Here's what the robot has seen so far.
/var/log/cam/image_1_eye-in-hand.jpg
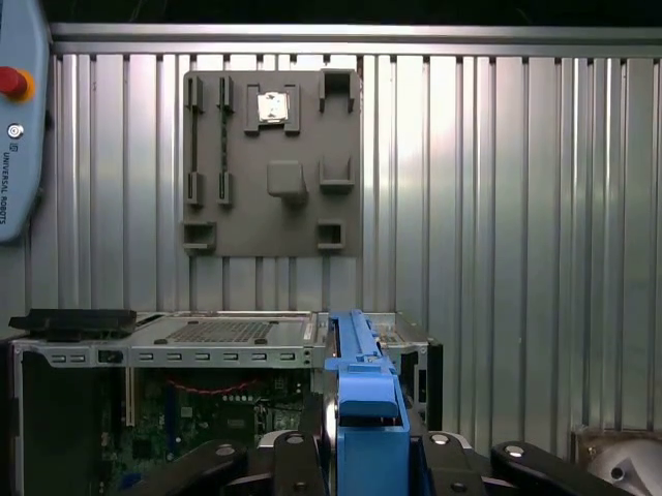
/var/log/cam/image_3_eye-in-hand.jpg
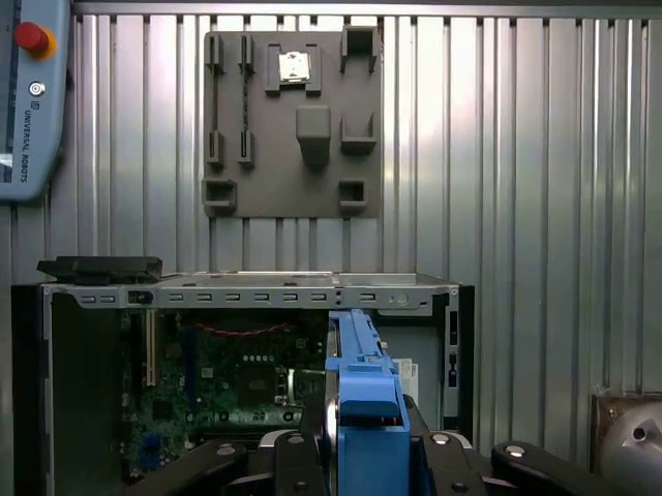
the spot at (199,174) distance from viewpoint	481 mm
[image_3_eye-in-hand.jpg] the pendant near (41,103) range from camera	442 mm
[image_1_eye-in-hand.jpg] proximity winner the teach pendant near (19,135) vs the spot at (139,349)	the spot at (139,349)
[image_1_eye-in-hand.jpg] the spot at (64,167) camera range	479 mm
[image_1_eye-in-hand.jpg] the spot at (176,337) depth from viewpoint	346 mm
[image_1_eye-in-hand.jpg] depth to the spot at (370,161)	481 mm
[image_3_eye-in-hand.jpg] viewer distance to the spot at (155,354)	459 mm
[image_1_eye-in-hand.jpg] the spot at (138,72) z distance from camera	477 mm
